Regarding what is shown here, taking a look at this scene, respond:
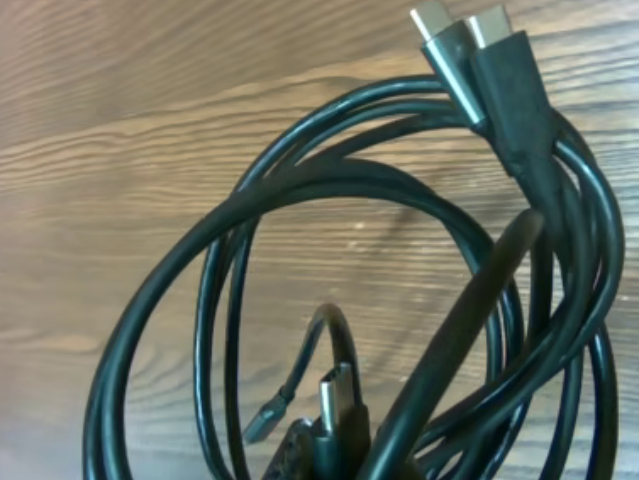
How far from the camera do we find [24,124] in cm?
49.4

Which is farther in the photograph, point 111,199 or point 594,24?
point 111,199

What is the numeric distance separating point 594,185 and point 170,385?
0.339m

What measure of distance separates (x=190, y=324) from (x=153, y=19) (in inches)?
8.14

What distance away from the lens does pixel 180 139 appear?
0.369m

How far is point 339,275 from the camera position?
29.4 cm

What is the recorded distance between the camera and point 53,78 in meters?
0.462

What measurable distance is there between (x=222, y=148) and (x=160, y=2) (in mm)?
116

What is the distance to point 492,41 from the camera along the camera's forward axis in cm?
10.7

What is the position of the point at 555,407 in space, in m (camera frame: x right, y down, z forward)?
(0.102, 0.072, 0.227)

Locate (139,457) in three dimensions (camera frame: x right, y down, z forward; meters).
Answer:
(-0.132, 0.161, 0.415)

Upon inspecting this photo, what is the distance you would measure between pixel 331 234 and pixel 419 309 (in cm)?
6.4

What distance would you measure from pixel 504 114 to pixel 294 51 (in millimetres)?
219

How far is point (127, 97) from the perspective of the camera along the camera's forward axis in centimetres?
40.2

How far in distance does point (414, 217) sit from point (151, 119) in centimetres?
21.3

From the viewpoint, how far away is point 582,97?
21.7 cm

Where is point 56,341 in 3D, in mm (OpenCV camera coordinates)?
(-220, 86, 479)

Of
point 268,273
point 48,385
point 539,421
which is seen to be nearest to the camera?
point 539,421

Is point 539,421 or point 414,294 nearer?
point 539,421

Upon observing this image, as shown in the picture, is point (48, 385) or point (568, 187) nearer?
point (568, 187)

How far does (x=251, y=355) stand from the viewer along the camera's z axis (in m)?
0.338

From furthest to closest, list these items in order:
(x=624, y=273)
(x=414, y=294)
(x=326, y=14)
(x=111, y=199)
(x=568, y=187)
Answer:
(x=111, y=199)
(x=326, y=14)
(x=414, y=294)
(x=624, y=273)
(x=568, y=187)

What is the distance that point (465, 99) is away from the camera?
0.113 meters
